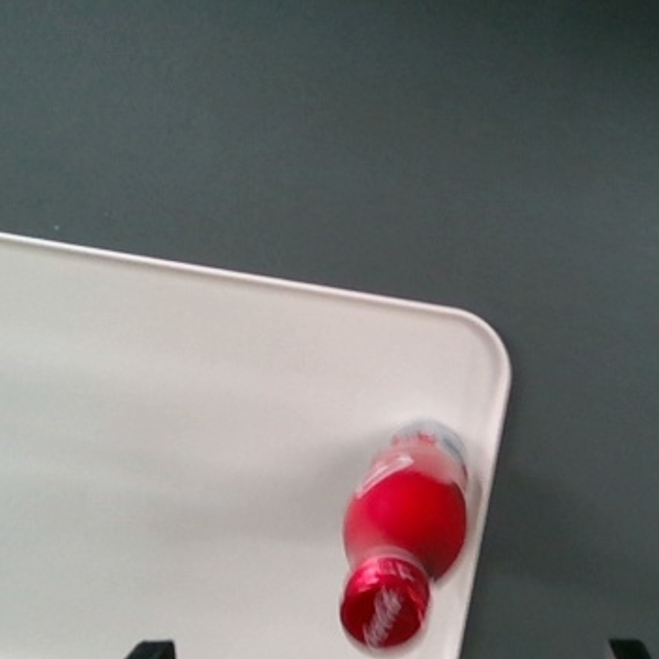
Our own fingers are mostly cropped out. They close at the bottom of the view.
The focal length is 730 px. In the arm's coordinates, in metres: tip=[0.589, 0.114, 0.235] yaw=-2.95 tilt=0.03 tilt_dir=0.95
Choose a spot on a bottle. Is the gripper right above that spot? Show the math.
Bottle: at (406, 515)
Spot straight below the gripper: (413, 487)
Offset right in the image: about -0.002 m
Offset up in the image: about -0.007 m
Image right, in the arm's axes = (cos(yaw), sin(yaw)) = (cos(-2.95), sin(-2.95)) = (-0.982, -0.190)
Image up, in the arm's axes = (-sin(yaw), cos(yaw)) = (0.190, -0.982)
Move = offset right * image right + offset up * image up = -0.002 * (-0.982, -0.190) + (-0.007) * (0.190, -0.982) = (0.001, 0.007) m
Target = tip + move = (0.589, 0.114) + (0.001, 0.007) = (0.590, 0.121) m
Distance to move = sqrt(0.001^2 + 0.007^2) = 0.007 m
Lined up (within 0.02 m)? 0.007 < 0.02, so yes
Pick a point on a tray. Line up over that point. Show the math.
Tray: at (92, 451)
Spot straight below the gripper: (413, 487)
Offset right in the image: about -0.188 m
Offset up in the image: about -0.007 m (as if seen from straight overhead; perspective puts the point's pixel above the landing spot)
Image right, in the arm's axes = (cos(yaw), sin(yaw)) = (cos(-2.95), sin(-2.95)) = (-0.982, -0.190)
Image up, in the arm's axes = (-sin(yaw), cos(yaw)) = (0.190, -0.982)
Move = offset right * image right + offset up * image up = -0.188 * (-0.982, -0.190) + (-0.007) * (0.190, -0.982) = (0.183, 0.043) m
Target = tip + move = (0.589, 0.114) + (0.183, 0.043) = (0.772, 0.157) m
Distance to move = sqrt(0.183^2 + 0.043^2) = 0.188 m
Lined up to begin with (within 0.02 m)? 0.188 >= 0.02, so no
